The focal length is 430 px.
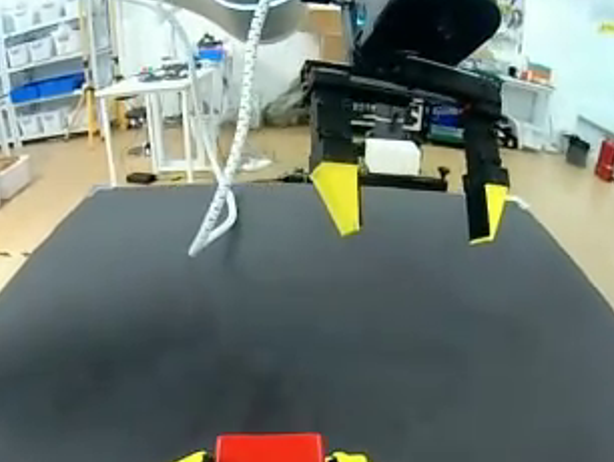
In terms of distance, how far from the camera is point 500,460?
228 millimetres

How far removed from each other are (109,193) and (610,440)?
67.6 centimetres

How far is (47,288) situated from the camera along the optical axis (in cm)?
38.1

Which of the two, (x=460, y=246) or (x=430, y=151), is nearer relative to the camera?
(x=460, y=246)

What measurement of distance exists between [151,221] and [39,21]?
14.736 feet

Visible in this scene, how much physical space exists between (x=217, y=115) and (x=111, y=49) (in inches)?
63.93

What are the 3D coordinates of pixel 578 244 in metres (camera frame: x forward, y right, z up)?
(2.257, 1.687, -0.009)

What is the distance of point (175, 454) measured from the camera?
0.228 meters

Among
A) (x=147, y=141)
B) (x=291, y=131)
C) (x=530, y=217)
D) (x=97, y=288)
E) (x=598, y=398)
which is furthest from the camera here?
(x=291, y=131)

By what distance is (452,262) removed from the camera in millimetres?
448

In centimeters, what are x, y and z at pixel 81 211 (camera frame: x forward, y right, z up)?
(54.0, -31.5, 3.7)

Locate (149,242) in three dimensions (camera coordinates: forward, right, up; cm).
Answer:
(46.5, -18.0, -0.9)

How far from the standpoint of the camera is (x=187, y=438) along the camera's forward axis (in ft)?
0.786

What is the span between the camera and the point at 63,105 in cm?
386.6

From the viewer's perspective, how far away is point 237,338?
0.329m

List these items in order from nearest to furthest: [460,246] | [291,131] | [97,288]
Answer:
1. [97,288]
2. [460,246]
3. [291,131]

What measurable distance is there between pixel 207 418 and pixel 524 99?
16.032 feet

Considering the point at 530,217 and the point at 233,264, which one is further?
the point at 530,217

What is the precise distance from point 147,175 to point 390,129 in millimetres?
1653

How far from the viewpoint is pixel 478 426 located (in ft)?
0.835

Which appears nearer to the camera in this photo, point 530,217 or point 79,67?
point 530,217

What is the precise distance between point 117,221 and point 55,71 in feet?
14.550

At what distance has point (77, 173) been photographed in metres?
2.991
